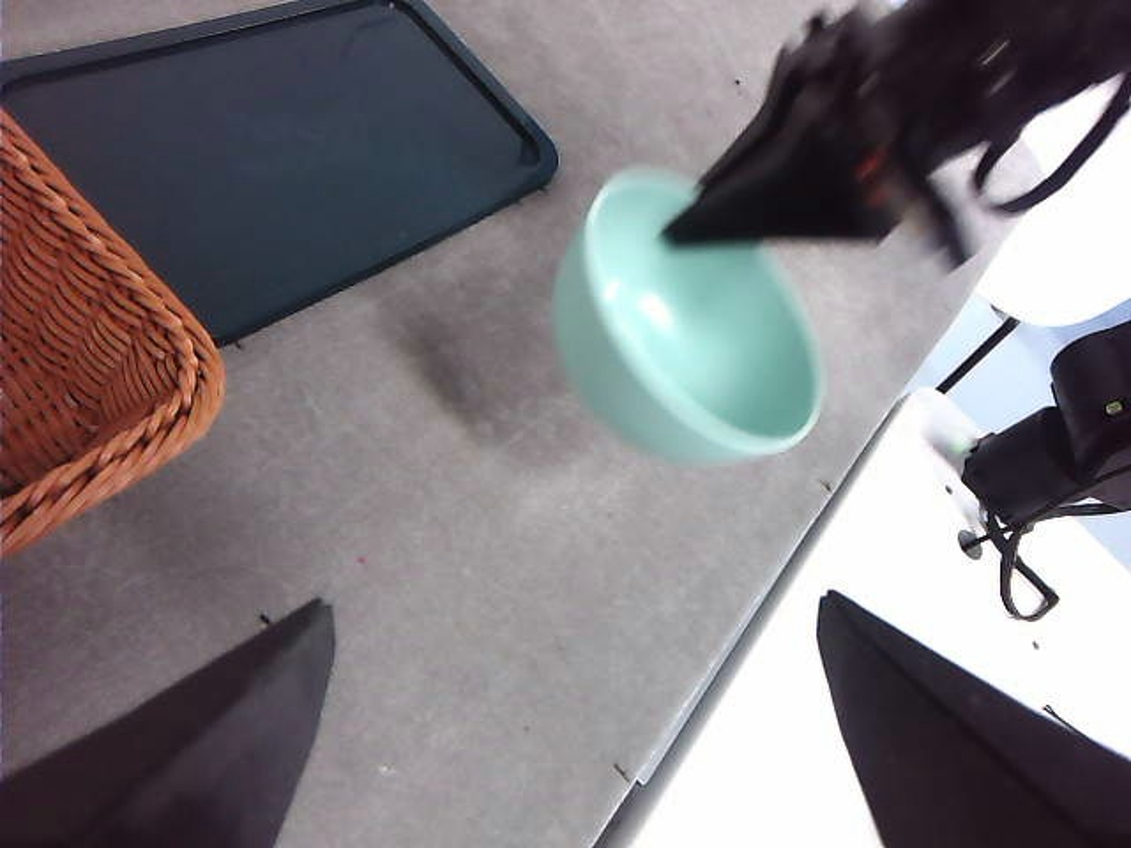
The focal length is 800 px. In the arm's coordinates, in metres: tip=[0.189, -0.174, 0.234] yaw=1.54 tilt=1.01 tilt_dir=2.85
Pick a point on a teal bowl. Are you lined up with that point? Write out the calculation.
Teal bowl: pixel (684, 343)
Going straight down, the gripper lands at: (354, 825)
Error right in the picture ≈ 0.113 m
Error up in the picture ≈ 0.207 m
Picture right, in the arm's axes = (cos(yaw), sin(yaw)) = (cos(1.54), sin(1.54)) = (0.031, 1.000)
Picture up, in the arm's axes = (-sin(yaw), cos(yaw)) = (-1.000, 0.031)
Move = error right * picture right + error up * picture up = 0.113 * (0.031, 1.000) + 0.207 * (-1.000, 0.031) = (-0.203, 0.119) m
New position = tip + move = (0.189, -0.174) + (-0.203, 0.119) = (-0.014, -0.055) m
Distance to move = sqrt((-0.203)^2 + 0.119^2) = 0.235 m
Lined up (within 0.02 m)? 0.235 >= 0.02, so no
